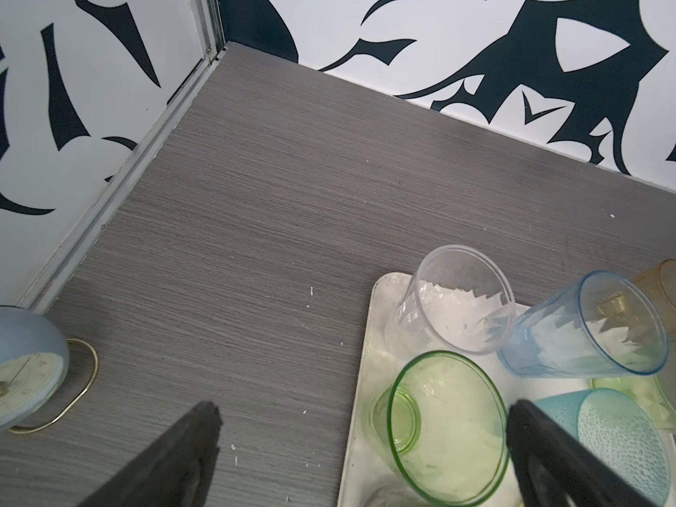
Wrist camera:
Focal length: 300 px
> Estimate how far the tray @ (366,473) sits to the left or right of the gripper tips.
right by 0.3 in
> Estimate how far the pale blue alarm clock @ (13,372) sits to the left or right of the gripper tips.
left by 9.8 in
> Report the distance the tray @ (366,473) lies ahead of the fingertips along the gripper's heading.
about 4.0 in
> If the end effector travels 2 in straight along where it's pointed, does it stop short of the pale blue alarm clock @ (13,372)? Return a boolean.
true
